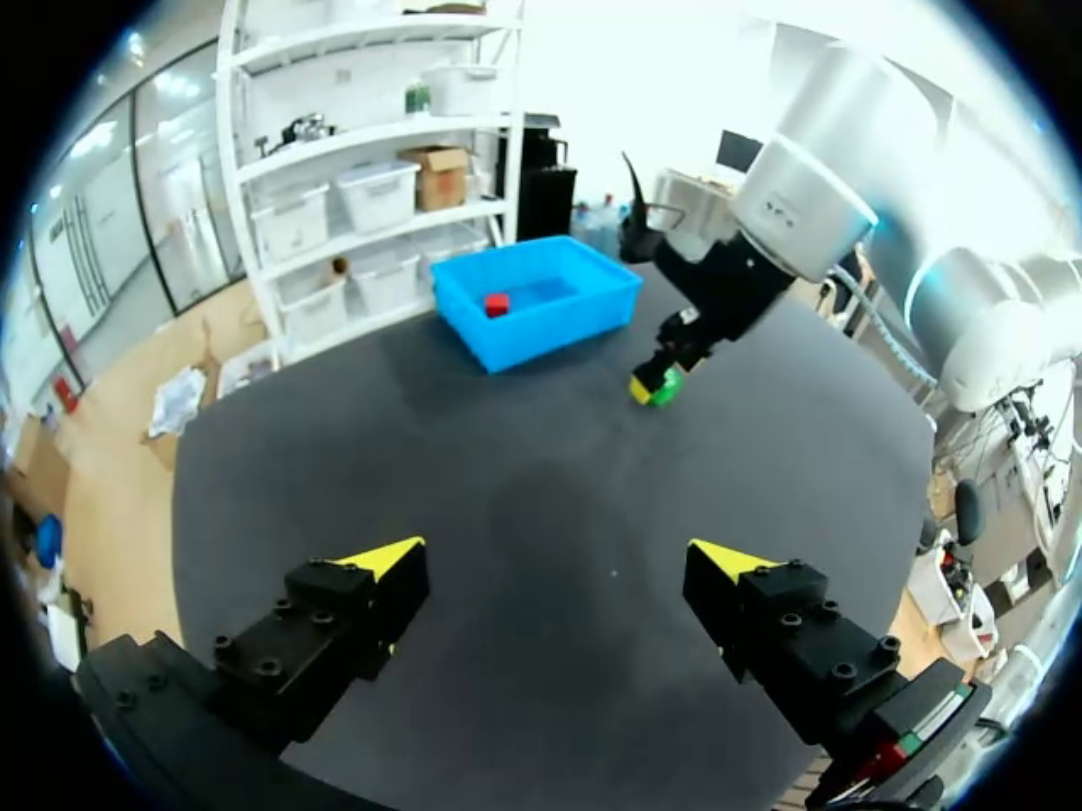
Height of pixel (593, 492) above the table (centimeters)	0.0
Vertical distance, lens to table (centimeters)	27.0
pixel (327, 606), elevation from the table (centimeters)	18.1
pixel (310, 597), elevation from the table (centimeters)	18.1
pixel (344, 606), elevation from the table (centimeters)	18.2
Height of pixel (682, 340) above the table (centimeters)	11.3
